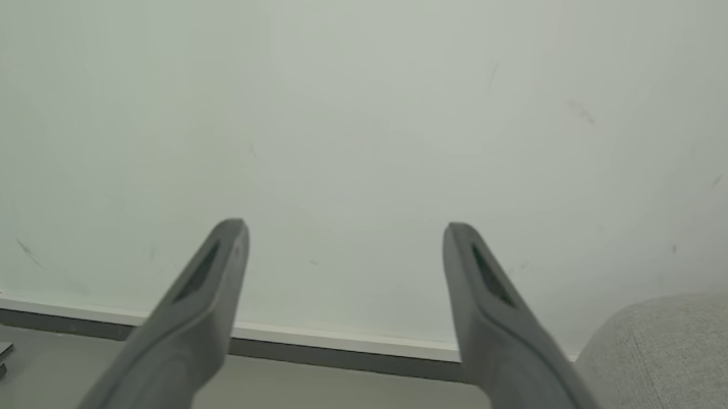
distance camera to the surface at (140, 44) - 66.4 cm
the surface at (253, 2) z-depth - 61.1 cm
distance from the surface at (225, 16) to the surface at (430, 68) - 26.6 cm
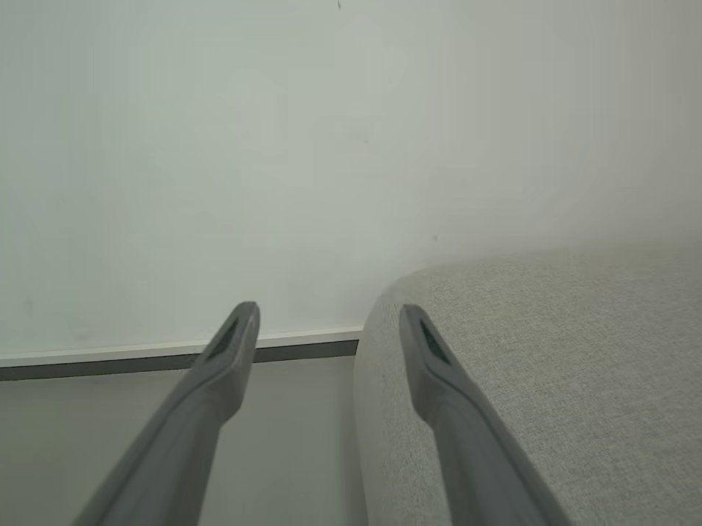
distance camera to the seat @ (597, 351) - 23.8 cm
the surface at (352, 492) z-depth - 49.0 cm
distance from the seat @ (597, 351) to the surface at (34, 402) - 90.7 cm
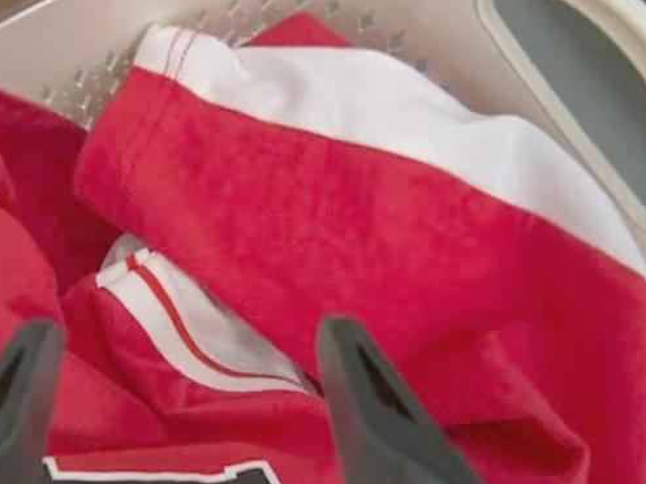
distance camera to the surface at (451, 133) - 20.4 cm
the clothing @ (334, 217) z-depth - 19.3 cm
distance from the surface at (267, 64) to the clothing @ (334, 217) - 5.8 cm
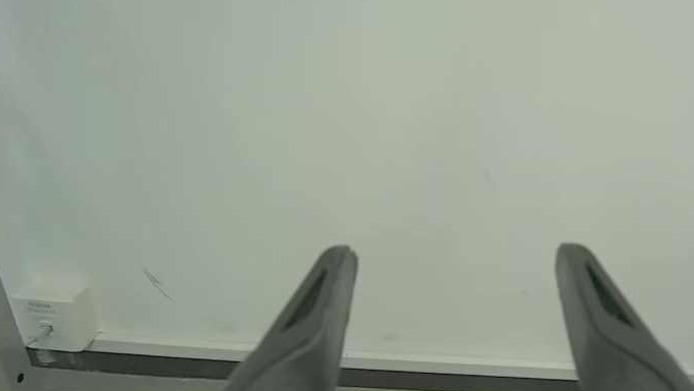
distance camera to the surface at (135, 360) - 82.1 cm
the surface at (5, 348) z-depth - 66.3 cm
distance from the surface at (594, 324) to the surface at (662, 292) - 71.9 cm
